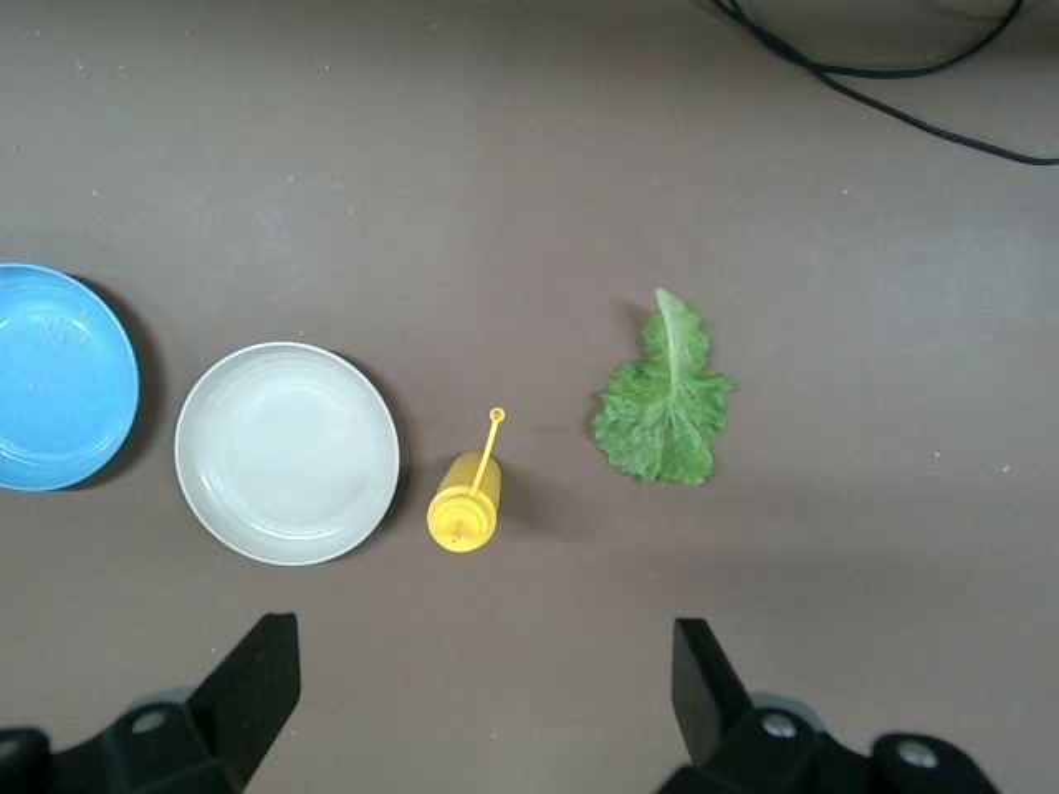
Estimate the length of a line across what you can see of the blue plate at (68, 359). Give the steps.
Actual size: about 18.2 cm
Edges: (69, 278), (69, 485)
Size in the image = 485 - 278 = 207 px
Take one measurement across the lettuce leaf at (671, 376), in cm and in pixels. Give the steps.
Actual size: about 15.5 cm
Edges: (643, 478), (691, 306)
Size in the image = sqrt((691 - 643)^2 + (478 - 306)^2) = 179 px
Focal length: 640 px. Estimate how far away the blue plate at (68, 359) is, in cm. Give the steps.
Distance = focal length * actual size / size in the image = 640 * 18.2 / 207 = 56.3 cm
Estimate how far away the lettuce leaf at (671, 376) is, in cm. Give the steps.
Distance = focal length * actual size / size in the image = 640 * 15.5 / 179 = 55.4 cm
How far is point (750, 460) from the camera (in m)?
0.58
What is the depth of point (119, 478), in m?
0.59
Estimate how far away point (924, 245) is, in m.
0.56
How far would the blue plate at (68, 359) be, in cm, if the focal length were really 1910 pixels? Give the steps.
Distance = focal length * actual size / size in the image = 1910 * 18.2 / 207 = 167.9 cm
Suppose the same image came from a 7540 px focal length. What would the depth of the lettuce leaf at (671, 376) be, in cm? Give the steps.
Distance = focal length * actual size / size in the image = 7540 * 15.5 / 179 = 652.9 cm
